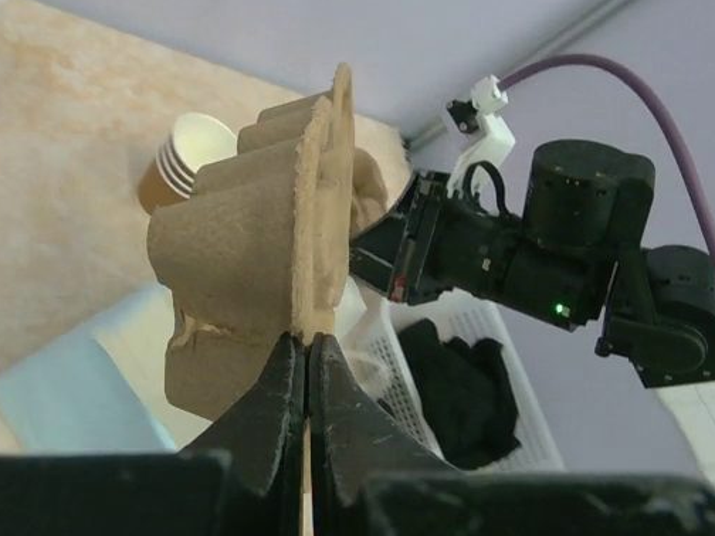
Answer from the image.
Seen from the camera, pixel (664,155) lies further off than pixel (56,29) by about 6.9in.
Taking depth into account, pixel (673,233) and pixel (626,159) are 23.4in apart.
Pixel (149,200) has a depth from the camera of 27.7in.
